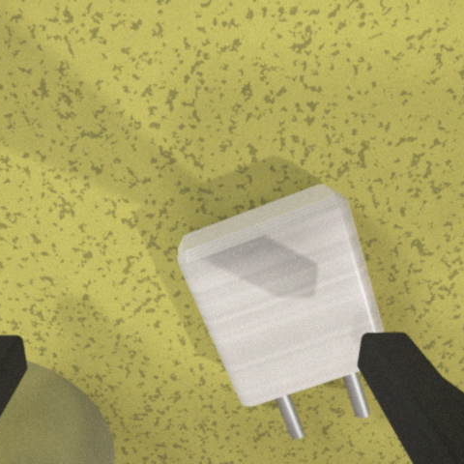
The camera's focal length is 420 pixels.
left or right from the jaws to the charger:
right
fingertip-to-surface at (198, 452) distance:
6.6 cm
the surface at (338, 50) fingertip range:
7.1 cm
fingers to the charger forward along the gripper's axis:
1.5 cm
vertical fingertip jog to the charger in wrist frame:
0.3 cm up
